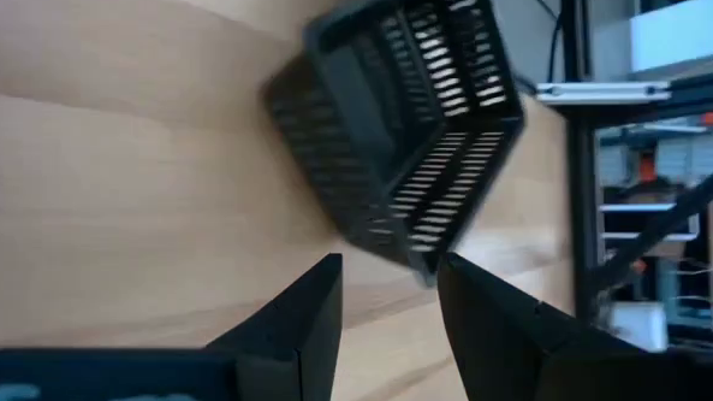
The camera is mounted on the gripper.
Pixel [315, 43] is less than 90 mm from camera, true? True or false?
False
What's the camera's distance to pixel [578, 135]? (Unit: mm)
Depth: 501 mm.
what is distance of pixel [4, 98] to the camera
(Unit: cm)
Around 10.9 cm.
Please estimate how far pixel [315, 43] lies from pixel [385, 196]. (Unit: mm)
It comes to 63 mm.
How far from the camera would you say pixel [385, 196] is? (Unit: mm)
The camera is 157 mm from pixel [385, 196].
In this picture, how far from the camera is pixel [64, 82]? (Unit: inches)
That's 4.7 in.
